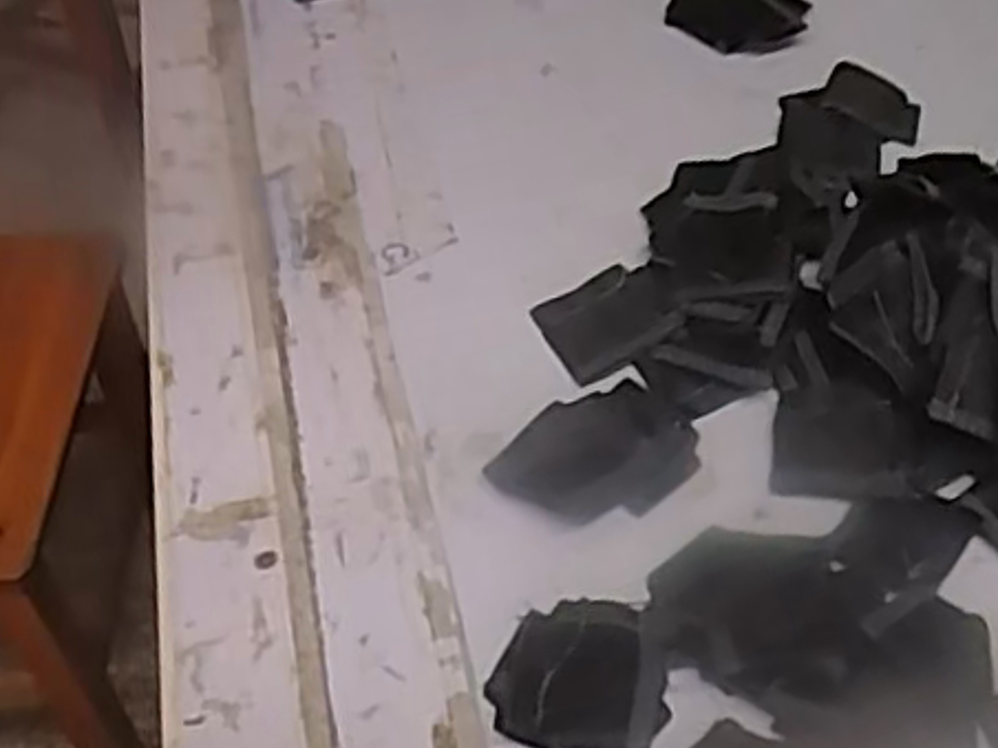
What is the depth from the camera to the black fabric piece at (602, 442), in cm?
48.6
